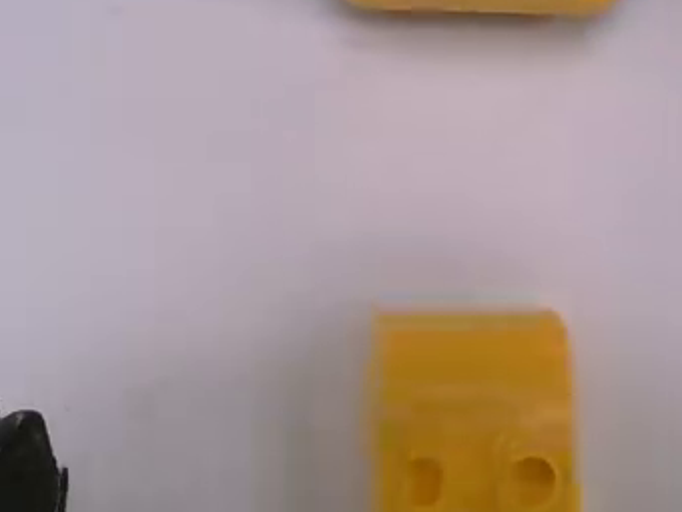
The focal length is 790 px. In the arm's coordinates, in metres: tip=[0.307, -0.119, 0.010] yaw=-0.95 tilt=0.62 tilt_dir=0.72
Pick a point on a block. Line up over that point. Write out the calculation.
Block: at (478, 484)
Where the gripper would land: (443, 426)
Offset right in the image ≈ 0.005 m
Offset up in the image ≈ -0.008 m
Image right, in the arm's axes = (cos(yaw), sin(yaw)) = (cos(-0.95), sin(-0.95)) = (0.582, -0.813)
Image up, in the arm's axes = (-sin(yaw), cos(yaw)) = (0.813, 0.582)
Move = offset right · image right + offset up · image up = 0.005 · (0.582, -0.813) + (-0.008) · (0.813, 0.582) = (-0.004, -0.009) m
New position = tip + move = (0.307, -0.119) + (-0.004, -0.009) = (0.303, -0.128) m
Length of the move = √((-0.004)² + (-0.009)²) = 0.010 m
Lined up before the move (within 0.02 m)? 0.010 < 0.02, so yes
